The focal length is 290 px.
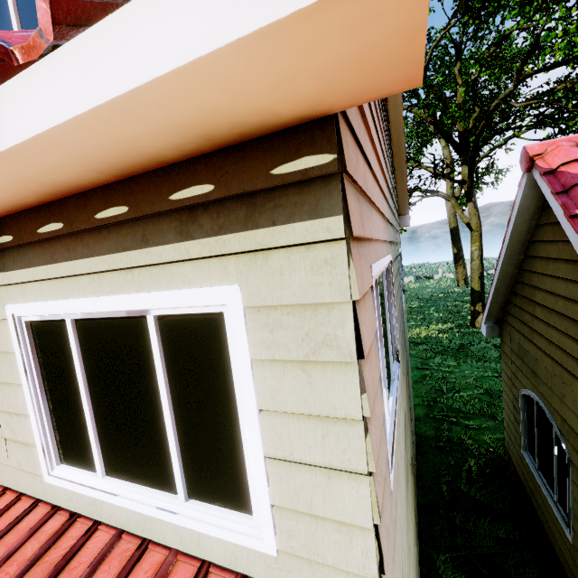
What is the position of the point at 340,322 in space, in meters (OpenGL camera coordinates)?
(0.21, -0.14, -1.18)

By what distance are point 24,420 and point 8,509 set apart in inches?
28.9

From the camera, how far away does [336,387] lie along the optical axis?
4.01 ft

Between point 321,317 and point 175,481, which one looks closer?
point 321,317

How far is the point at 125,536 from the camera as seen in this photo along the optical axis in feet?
6.21

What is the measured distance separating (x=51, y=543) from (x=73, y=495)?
0.88 ft

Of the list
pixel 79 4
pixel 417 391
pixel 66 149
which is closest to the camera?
pixel 79 4

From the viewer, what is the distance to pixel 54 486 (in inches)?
87.6

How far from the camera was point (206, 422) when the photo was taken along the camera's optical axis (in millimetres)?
1604

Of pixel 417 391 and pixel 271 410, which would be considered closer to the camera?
pixel 271 410

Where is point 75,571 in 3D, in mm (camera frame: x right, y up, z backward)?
(-1302, -1720, -1762)

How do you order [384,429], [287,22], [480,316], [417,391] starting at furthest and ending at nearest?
[480,316] → [417,391] → [384,429] → [287,22]

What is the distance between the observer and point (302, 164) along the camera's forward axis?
1136 millimetres

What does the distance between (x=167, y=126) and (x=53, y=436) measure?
2.49m

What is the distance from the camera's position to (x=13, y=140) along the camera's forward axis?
1016mm

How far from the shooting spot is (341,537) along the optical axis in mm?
1321

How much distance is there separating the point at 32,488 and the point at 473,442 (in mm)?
9193

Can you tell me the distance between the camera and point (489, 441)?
7820 mm

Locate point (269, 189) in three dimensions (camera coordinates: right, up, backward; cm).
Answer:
(-8, 42, -122)

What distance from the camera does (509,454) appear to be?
680 centimetres

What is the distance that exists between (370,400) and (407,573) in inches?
96.8

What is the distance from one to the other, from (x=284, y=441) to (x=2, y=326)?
92.0 inches

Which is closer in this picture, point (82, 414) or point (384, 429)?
point (384, 429)
